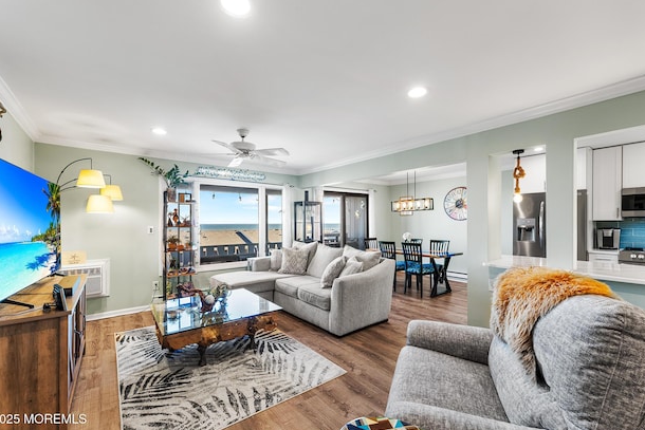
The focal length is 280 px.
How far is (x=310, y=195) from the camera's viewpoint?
6199 millimetres

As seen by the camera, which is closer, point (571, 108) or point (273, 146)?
point (571, 108)

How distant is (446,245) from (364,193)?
2.69 meters

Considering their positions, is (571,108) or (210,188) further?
(210,188)

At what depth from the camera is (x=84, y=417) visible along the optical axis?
192 cm

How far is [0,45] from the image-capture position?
182cm

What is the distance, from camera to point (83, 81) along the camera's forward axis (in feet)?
7.45

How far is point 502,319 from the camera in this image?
4.75 feet

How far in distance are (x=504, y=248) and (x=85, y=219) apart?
738 cm

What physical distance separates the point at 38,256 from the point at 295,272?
3031 millimetres

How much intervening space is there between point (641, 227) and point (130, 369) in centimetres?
652

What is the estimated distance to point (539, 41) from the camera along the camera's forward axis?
1.84 metres

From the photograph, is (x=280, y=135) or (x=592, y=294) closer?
(x=592, y=294)

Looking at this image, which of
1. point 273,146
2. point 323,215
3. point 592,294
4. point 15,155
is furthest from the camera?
point 323,215

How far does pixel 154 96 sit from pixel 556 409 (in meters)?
3.33

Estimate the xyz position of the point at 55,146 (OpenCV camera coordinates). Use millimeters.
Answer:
(-3592, -925, 3699)

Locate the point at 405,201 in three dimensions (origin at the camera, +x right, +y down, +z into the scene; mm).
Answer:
(1836, -305, 6181)

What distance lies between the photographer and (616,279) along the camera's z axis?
7.89 ft

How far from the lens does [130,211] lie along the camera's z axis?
13.8ft

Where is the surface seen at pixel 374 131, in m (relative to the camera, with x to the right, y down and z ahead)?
(0.68, -1.09, 3.64)

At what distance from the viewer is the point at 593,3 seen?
1.51 m

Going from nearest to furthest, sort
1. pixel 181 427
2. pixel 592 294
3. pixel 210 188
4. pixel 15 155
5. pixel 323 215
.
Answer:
pixel 592 294, pixel 181 427, pixel 15 155, pixel 210 188, pixel 323 215

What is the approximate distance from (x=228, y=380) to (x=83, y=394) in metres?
1.10
